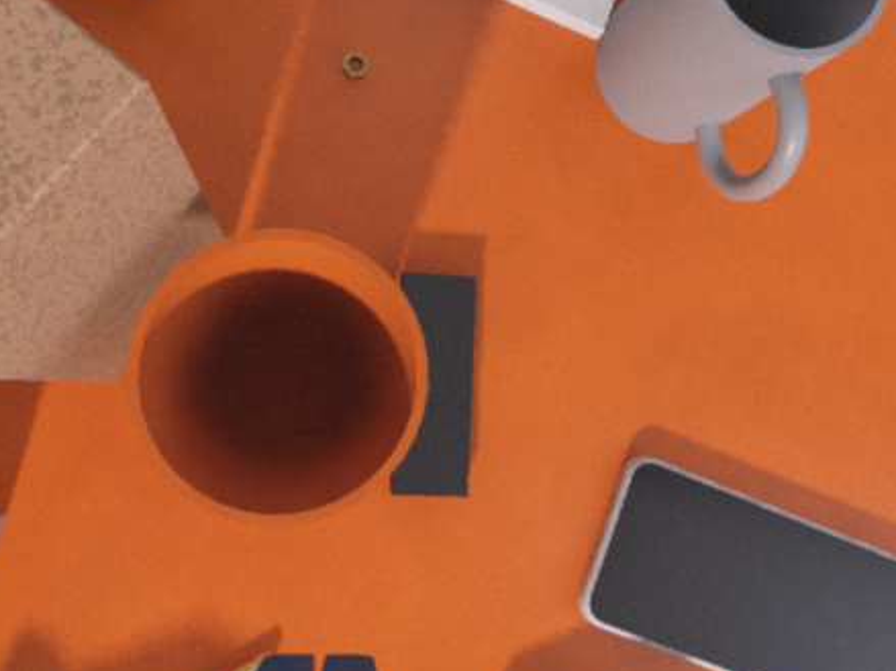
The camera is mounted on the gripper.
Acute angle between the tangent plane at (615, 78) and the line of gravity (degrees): 0
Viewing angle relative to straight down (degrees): 11
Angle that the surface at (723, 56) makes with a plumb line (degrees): 0
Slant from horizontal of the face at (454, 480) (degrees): 0
